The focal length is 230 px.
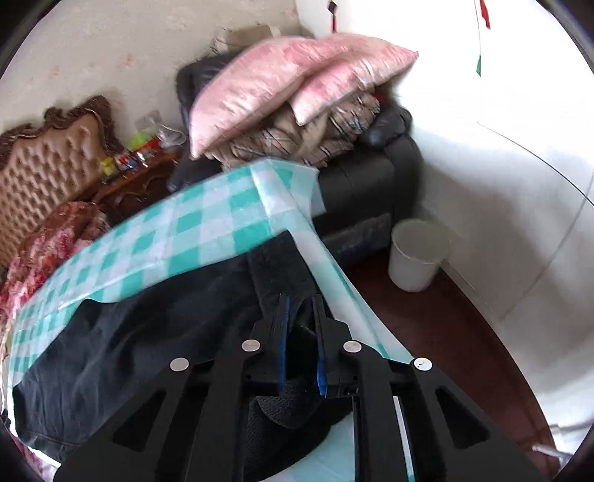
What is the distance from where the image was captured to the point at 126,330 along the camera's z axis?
7.93 inches

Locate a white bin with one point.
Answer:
(416, 256)

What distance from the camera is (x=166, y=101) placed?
102.8 centimetres

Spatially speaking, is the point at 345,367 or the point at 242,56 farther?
the point at 242,56

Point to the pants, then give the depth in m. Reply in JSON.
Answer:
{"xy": [149, 334], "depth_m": 0.196}

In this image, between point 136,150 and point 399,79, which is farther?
point 136,150

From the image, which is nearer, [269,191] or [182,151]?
[269,191]

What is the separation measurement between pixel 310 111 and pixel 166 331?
0.681 m

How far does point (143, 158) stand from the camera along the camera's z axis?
949mm

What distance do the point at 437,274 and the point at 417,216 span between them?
0.279 m

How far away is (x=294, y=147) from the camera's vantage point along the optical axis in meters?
0.671

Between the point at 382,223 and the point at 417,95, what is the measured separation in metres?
0.528

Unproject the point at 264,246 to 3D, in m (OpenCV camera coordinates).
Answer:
(-0.034, 0.001, 0.221)

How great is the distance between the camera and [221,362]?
65 mm

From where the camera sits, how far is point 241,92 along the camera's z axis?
53.9 centimetres

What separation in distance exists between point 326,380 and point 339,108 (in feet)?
2.498

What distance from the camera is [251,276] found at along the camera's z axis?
217mm

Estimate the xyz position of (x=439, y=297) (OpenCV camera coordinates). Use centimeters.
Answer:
(59.4, 22.0, 82.0)

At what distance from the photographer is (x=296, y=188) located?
0.522 metres
